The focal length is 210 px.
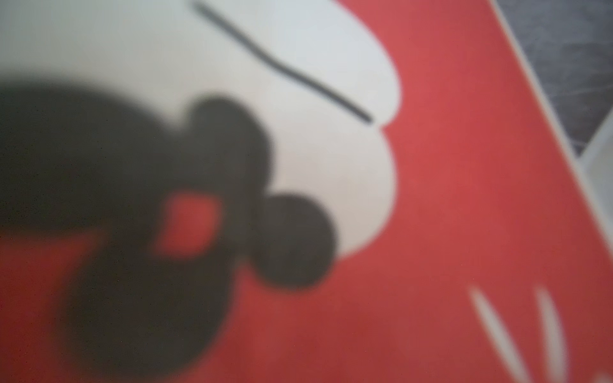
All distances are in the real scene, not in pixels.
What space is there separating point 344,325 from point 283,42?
0.294 ft

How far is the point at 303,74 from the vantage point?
0.255 ft

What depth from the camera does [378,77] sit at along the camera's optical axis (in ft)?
0.28

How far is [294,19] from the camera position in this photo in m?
0.08

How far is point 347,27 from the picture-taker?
8.5 centimetres

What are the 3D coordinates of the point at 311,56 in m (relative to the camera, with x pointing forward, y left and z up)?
(0.079, 0.003, 0.044)

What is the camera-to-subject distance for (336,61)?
0.267 feet

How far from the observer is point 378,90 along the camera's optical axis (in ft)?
0.28

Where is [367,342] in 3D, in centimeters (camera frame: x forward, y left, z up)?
(6.1, -1.3, -4.2)

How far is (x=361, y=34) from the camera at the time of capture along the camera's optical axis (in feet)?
0.28

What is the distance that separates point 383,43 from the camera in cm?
8.8

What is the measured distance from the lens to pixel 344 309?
0.06m

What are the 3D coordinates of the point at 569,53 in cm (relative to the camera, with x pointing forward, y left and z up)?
(8.6, -10.0, 5.0)

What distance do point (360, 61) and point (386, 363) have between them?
95 mm
